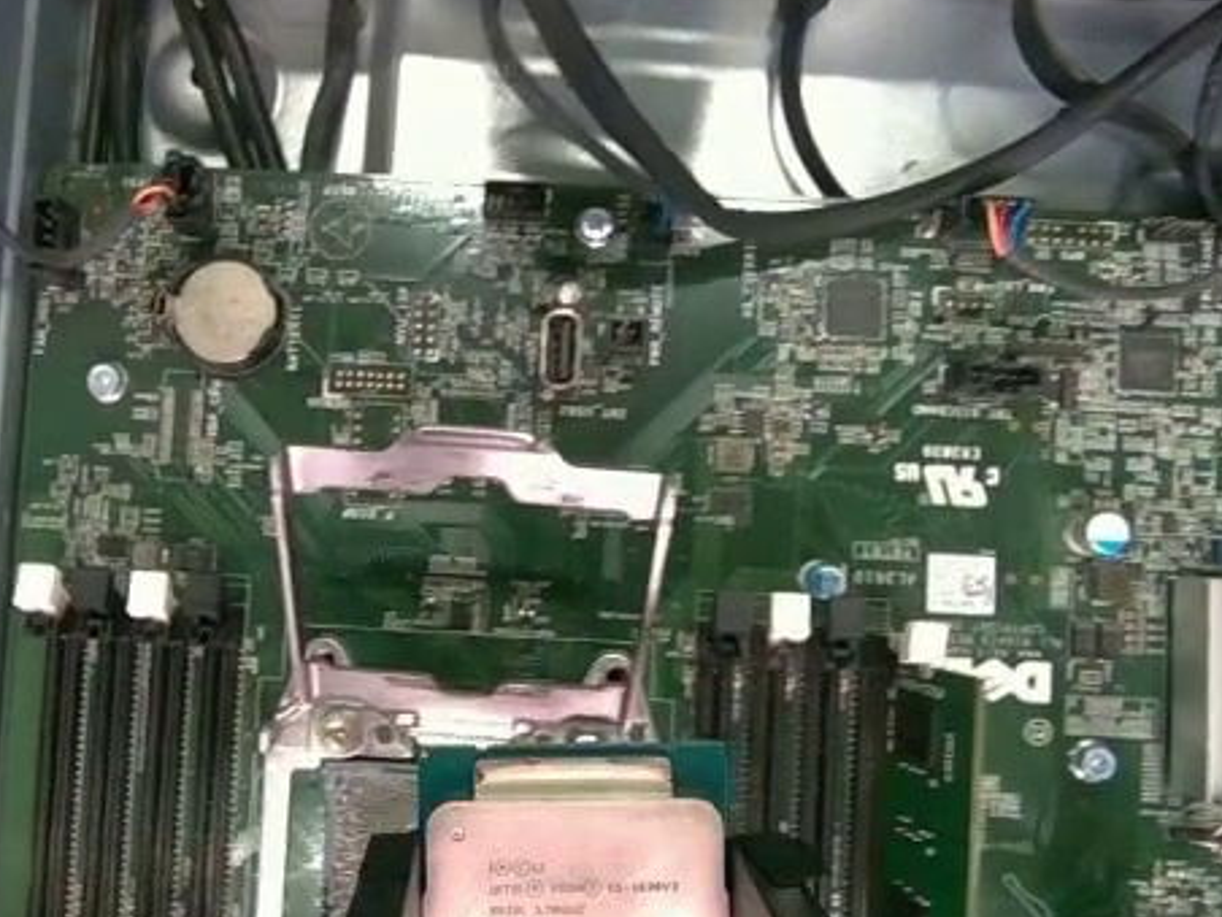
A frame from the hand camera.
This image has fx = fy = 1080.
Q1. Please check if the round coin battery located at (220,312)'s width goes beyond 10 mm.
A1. Yes

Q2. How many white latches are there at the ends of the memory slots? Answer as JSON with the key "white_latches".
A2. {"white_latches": 4}

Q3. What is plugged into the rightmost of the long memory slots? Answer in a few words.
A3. A green memory stick

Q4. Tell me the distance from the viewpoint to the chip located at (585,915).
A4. 149 mm

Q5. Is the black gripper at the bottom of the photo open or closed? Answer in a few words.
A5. Closed on the processor

